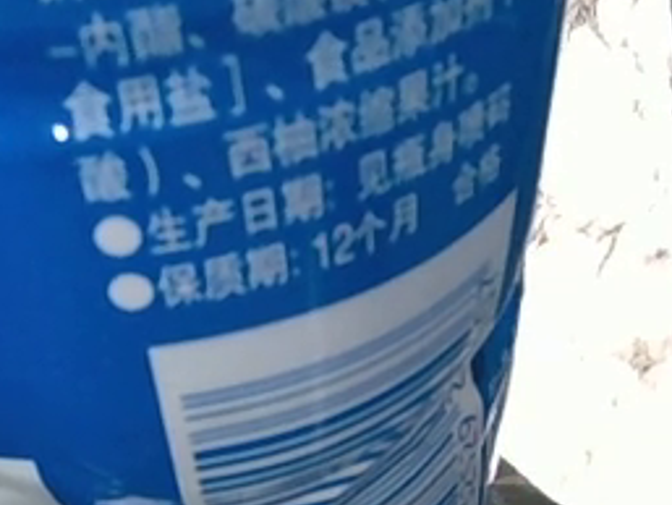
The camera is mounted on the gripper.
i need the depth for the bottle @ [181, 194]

Roughly 5.5 cm.

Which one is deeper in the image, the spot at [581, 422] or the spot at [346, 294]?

The spot at [581, 422].

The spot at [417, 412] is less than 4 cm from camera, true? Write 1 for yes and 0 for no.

0

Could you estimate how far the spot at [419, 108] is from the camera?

Roughly 5.9 cm.

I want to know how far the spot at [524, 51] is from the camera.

Roughly 6.3 cm.

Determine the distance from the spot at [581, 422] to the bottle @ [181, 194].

Roughly 26.6 cm.

